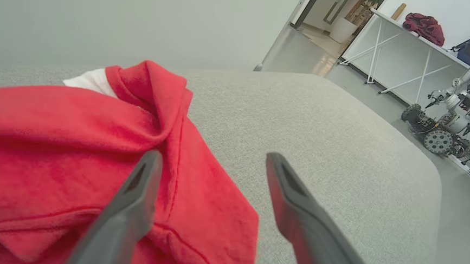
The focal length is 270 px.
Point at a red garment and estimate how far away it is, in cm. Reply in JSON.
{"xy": [419, 23], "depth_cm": 284.8}
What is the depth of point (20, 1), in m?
0.472
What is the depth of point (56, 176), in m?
0.106
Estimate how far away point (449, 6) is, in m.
2.768
